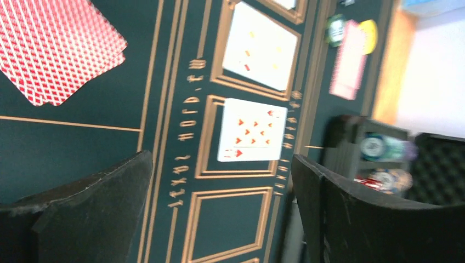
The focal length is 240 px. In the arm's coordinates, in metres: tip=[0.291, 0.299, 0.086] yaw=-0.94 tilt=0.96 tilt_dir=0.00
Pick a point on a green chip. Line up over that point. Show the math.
Green chip: at (334, 30)
Spot straight below the gripper: (173, 142)
Gap right in the image ≈ 0.224 m
Gap up in the image ≈ 0.121 m
Image right, in the arm's axes = (cos(yaw), sin(yaw)) = (cos(-0.94), sin(-0.94)) = (0.590, -0.808)
Image up, in the arm's axes = (-sin(yaw), cos(yaw)) = (0.808, 0.590)
Move = gap right × image right + gap up × image up = 0.224 × (0.590, -0.808) + 0.121 × (0.808, 0.590) = (0.230, -0.110) m
Goal = tip + move = (0.291, 0.299) + (0.230, -0.110) = (0.521, 0.189) m
Length of the move = √(0.230² + (-0.110)²) = 0.255 m
Lined up already (within 0.02 m)? 0.255 ≥ 0.02, so no
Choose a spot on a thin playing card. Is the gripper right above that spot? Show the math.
Thin playing card: at (254, 120)
Spot straight below the gripper: (173, 142)
Gap right in the image ≈ 0.091 m
Gap up in the image ≈ 0.011 m
Image right, in the arm's axes = (cos(yaw), sin(yaw)) = (cos(-0.94), sin(-0.94)) = (0.590, -0.808)
Image up, in the arm's axes = (-sin(yaw), cos(yaw)) = (0.808, 0.590)
Move = gap right × image right + gap up × image up = 0.091 × (0.590, -0.808) + 0.011 × (0.808, 0.590) = (0.063, -0.067) m
Goal = tip + move = (0.291, 0.299) + (0.063, -0.067) = (0.354, 0.232) m
Length of the move = √(0.063² + (-0.067)²) = 0.092 m
Lined up (within 0.02 m)? 0.092 ≥ 0.02, so no
